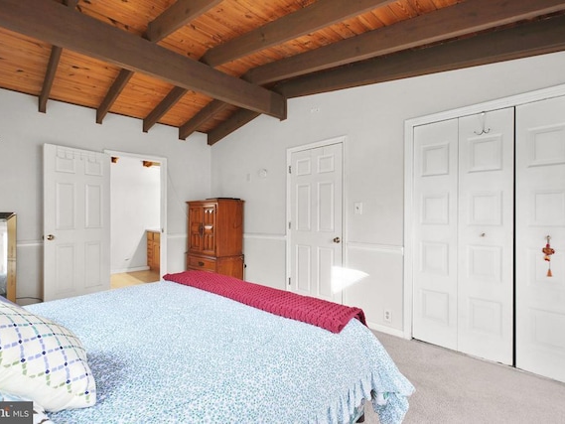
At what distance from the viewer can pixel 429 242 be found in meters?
2.84

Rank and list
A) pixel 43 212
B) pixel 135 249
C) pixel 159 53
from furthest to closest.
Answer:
pixel 135 249 → pixel 43 212 → pixel 159 53

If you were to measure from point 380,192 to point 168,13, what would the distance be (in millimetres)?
2473

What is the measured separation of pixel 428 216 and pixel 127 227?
549cm

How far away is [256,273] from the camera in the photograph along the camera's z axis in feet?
14.4

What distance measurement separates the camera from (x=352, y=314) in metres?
1.60

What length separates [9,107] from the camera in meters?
3.40

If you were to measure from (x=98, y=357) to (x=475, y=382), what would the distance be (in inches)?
94.5

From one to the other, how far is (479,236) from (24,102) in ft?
16.2

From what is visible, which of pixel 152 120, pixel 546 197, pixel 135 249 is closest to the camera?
pixel 546 197

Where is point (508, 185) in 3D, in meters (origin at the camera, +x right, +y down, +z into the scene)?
(1.79, -0.21, 2.41)

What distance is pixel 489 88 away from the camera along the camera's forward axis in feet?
8.21

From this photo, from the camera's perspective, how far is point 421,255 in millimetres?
2887

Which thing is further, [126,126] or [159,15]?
[126,126]

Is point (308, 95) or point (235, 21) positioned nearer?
point (235, 21)

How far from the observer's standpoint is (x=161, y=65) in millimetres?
2785

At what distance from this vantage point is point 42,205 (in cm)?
360

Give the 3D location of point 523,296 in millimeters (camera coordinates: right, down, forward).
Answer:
(1871, 654, 2365)

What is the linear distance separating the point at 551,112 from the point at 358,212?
1722mm

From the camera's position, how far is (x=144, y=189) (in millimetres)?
6304

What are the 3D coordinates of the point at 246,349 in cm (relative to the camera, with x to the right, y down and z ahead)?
(-14, 55, 123)

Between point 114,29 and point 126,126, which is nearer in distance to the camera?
point 114,29

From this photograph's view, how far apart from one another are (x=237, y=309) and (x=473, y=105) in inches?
98.3
